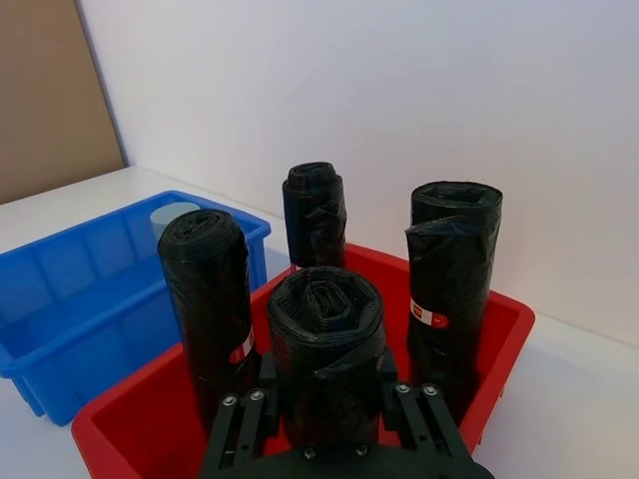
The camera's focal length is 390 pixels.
Input: i need the depth for the point at 222,232
Output: Close to 189 mm.
Input: how far apart the point at 144,24 and the point at 222,232
Output: roughly 538 mm
Input: The point at 159,49 is how far from the camera?
Output: 575 mm.
Input: distance from camera to the point at 549,282?
Output: That's 346 mm.
